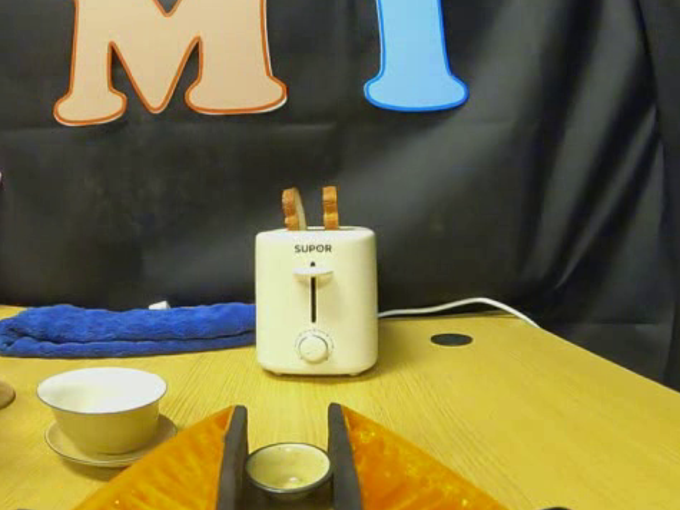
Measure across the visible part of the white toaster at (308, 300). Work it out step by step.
True size ≈ 12.6 cm
Opposite edges: (255, 300), (377, 300)
Apparent size = 377 − 255 = 122 px
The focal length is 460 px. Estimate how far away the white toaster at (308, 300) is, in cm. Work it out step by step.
Depth = focal length × true size / apparent size = 460 × 12.6 / 122 = 47.5 cm
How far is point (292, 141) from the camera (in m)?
0.71
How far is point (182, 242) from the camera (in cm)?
73.9
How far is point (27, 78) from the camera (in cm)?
70.2
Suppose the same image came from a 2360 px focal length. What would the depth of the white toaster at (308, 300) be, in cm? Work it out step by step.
Depth = focal length × true size / apparent size = 2360 × 12.6 / 122 = 243.7 cm
